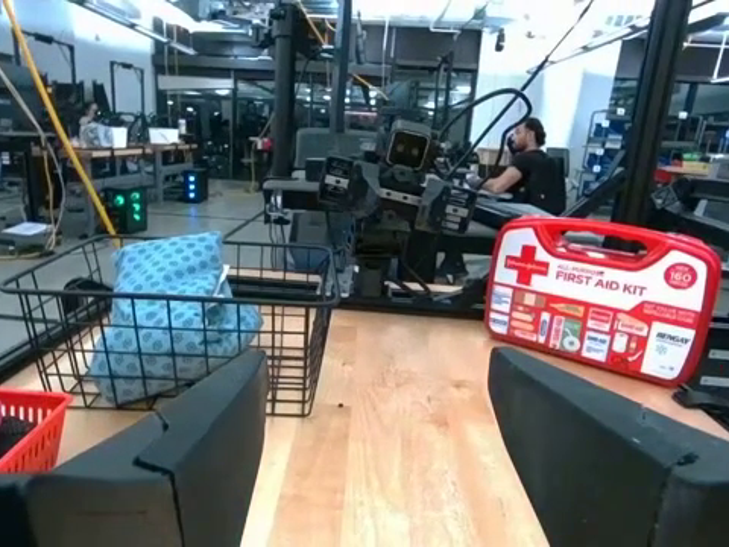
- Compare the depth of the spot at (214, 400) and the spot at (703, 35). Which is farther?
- the spot at (703, 35)
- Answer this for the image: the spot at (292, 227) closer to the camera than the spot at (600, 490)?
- no
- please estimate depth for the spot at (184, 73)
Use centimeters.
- 531.3 cm
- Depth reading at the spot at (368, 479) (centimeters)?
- 37.9 cm
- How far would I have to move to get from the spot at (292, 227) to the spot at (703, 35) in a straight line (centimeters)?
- 540.9 cm
